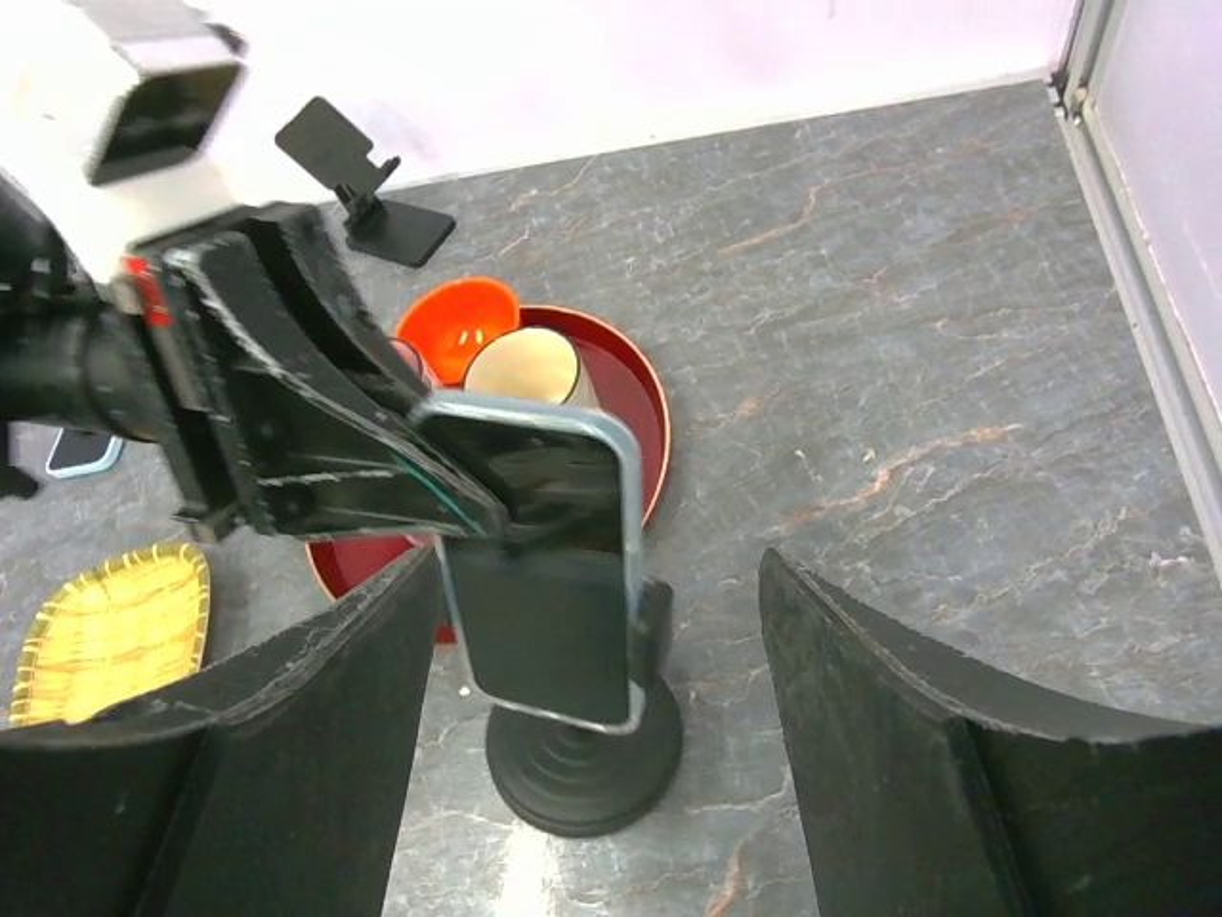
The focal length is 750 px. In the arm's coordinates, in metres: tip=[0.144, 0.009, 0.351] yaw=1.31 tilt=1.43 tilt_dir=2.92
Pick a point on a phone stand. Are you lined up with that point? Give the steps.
Phone stand: pixel (575, 782)
Going straight down, the gripper lands at: (764, 796)
Error right in the image ≈ -0.099 m
Error up in the image ≈ 0.006 m
Image right, in the arm's axes = (cos(yaw), sin(yaw)) = (cos(1.31), sin(1.31)) = (0.258, 0.966)
Image up, in the arm's axes = (-sin(yaw), cos(yaw)) = (-0.966, 0.258)
Move = error right × image right + error up × image up = -0.099 × (0.258, 0.966) + 0.006 × (-0.966, 0.258) = (-0.031, -0.094) m
New position = tip + move = (0.144, 0.009) + (-0.031, -0.094) = (0.113, -0.085) m
Length of the move = √((-0.031)² + (-0.094)²) = 0.099 m
Lined up (within 0.02 m)? 0.099 ≥ 0.02, so no
